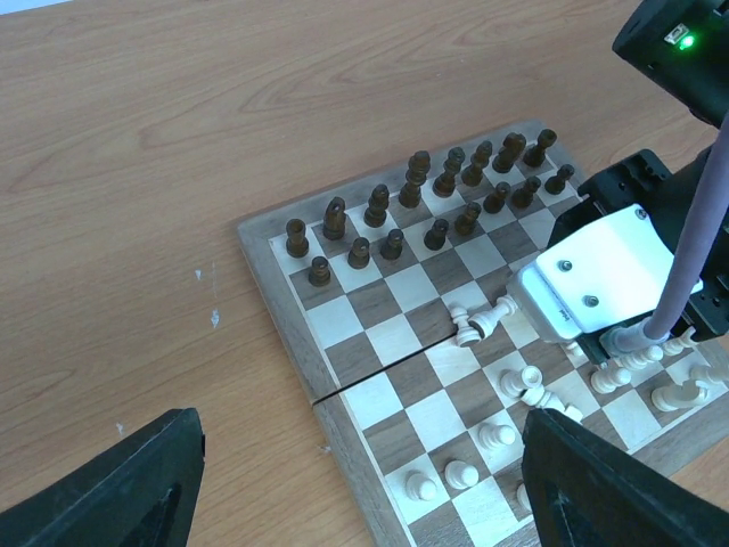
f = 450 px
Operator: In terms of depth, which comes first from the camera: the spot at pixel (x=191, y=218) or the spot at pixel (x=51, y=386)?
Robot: spot at pixel (x=51, y=386)
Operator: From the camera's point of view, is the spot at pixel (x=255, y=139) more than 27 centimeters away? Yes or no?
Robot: yes
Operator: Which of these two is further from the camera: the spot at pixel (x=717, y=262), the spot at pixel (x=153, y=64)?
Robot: spot at pixel (x=153, y=64)
